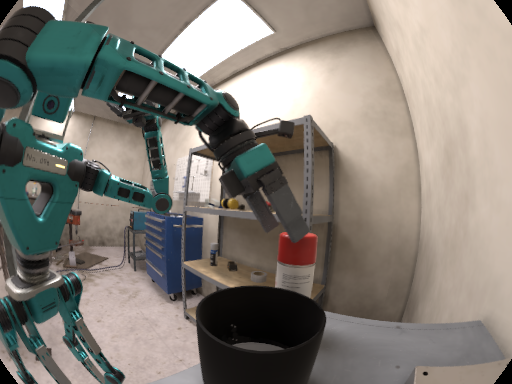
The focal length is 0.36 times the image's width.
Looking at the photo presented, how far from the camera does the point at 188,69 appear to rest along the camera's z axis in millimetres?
1843

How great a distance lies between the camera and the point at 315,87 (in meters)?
1.321

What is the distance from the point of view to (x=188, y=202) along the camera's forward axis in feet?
7.410

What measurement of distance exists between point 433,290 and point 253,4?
219.6 cm

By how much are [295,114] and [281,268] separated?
4.635ft

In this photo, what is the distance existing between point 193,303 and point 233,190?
6.617 feet

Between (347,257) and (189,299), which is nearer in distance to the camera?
(347,257)

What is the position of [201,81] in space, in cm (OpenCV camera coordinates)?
(-7.4, -14.9, 21.1)

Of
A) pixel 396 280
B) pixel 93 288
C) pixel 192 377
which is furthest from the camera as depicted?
pixel 93 288

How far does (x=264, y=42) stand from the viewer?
1.474 metres

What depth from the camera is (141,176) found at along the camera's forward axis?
3.728m

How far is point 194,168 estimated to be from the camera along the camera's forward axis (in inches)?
87.13

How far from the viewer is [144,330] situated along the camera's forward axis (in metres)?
1.029

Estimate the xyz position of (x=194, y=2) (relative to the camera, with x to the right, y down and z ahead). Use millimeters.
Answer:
(-534, -1645, 921)

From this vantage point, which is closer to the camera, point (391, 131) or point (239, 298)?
point (239, 298)

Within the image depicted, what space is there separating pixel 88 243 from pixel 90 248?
0.199 m

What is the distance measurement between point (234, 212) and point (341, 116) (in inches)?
40.11

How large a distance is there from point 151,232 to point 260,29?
2.449 meters

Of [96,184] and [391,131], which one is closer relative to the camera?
[96,184]

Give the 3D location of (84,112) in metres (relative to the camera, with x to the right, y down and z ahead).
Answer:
(-3.663, -1.698, 2.446)

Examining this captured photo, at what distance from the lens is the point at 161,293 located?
177.1 cm

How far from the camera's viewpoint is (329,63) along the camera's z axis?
4.083ft

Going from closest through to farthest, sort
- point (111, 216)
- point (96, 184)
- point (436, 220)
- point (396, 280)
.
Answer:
point (96, 184) → point (436, 220) → point (396, 280) → point (111, 216)
